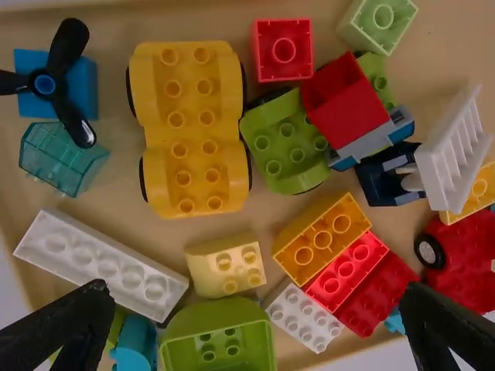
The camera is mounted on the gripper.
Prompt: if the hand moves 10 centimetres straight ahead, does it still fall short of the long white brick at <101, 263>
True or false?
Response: false

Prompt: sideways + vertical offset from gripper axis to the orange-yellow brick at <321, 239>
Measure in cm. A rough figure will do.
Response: right: 4 centimetres / down: 5 centimetres

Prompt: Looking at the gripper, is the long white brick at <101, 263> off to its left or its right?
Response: left

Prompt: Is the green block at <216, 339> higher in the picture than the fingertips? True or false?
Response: false

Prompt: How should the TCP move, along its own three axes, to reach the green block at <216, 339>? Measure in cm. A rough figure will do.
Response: left: 3 centimetres / down: 11 centimetres / forward: 7 centimetres

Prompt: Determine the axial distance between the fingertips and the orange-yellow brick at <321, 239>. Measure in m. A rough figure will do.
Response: 0.10 metres

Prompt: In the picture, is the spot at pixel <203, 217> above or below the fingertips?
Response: above

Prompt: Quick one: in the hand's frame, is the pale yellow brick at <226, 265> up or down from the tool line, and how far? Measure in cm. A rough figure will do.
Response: down: 6 centimetres

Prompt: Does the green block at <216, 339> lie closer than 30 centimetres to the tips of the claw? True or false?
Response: true

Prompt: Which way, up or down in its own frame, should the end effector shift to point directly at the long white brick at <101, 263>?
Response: down

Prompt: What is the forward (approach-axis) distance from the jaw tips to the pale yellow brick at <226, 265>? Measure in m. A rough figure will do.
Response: 0.08 metres

